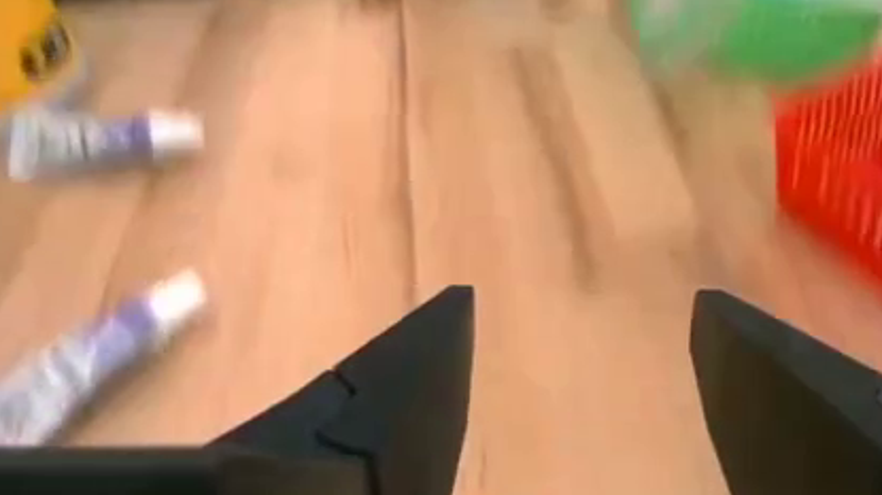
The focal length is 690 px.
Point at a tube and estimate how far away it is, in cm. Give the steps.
Location: (11, 415)
Edges: (53, 346), (87, 402)
Apparent size = √((87 - 53)² + (402 - 346)²) = 66 px
Physical size ≈ 2.5 cm
Distance from the camera = focal length · physical size / apparent size = 690 · 2.5 / 66 = 26.1 cm
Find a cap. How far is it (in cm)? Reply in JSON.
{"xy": [177, 298], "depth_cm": 28.0}
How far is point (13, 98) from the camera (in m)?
0.369
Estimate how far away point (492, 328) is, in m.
0.284
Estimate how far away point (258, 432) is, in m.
0.062
